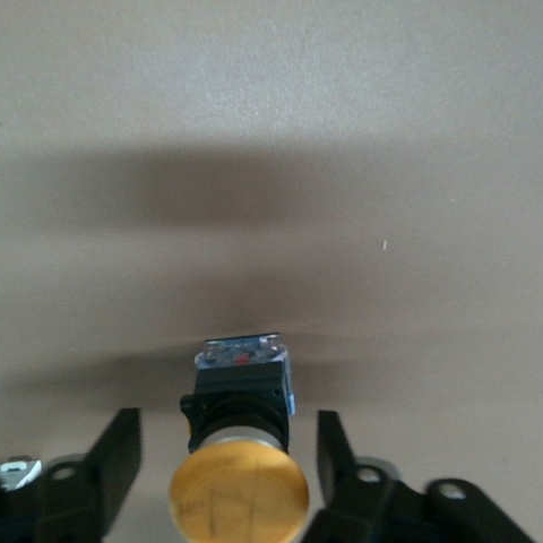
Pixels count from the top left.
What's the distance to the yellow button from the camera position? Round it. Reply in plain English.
Around 11 cm.
